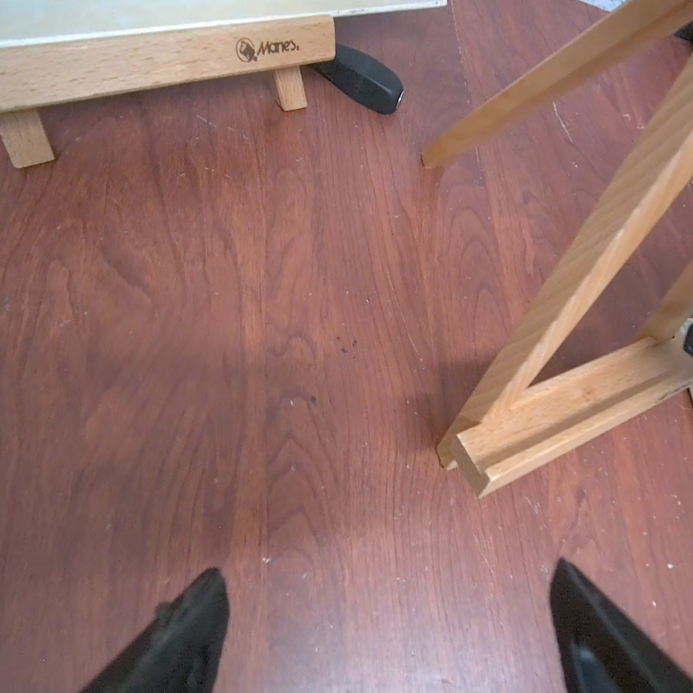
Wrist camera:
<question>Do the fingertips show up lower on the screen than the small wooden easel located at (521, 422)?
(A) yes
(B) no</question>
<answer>(A) yes</answer>
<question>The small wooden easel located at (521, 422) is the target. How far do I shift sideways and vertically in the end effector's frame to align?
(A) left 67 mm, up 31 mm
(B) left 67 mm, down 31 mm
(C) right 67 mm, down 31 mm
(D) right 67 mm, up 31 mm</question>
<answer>(C) right 67 mm, down 31 mm</answer>
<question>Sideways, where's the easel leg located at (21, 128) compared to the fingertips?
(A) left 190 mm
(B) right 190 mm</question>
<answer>(A) left 190 mm</answer>
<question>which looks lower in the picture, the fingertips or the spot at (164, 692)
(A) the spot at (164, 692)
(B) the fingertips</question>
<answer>(A) the spot at (164, 692)</answer>
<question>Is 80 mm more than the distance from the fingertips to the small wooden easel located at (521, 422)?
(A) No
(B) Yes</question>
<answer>(A) No</answer>
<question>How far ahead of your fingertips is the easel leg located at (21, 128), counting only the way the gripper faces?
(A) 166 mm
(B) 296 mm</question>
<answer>(A) 166 mm</answer>
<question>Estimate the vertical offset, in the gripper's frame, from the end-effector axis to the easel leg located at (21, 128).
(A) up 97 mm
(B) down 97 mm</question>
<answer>(A) up 97 mm</answer>
